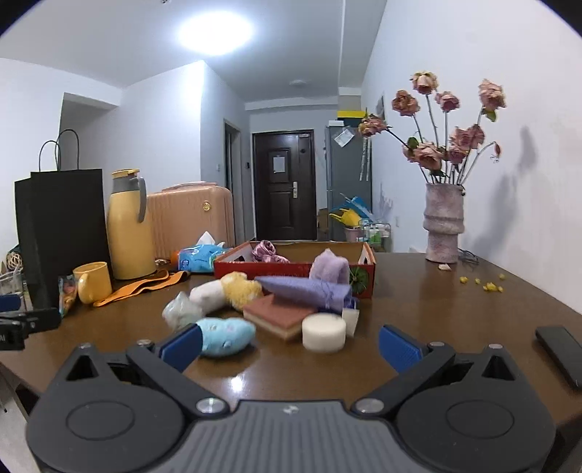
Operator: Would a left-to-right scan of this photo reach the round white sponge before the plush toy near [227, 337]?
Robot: no
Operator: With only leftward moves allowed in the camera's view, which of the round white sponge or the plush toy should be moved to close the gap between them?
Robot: the round white sponge
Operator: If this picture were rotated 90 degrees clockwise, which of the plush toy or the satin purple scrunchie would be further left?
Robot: the plush toy
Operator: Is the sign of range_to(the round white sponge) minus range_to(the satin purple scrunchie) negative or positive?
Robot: negative
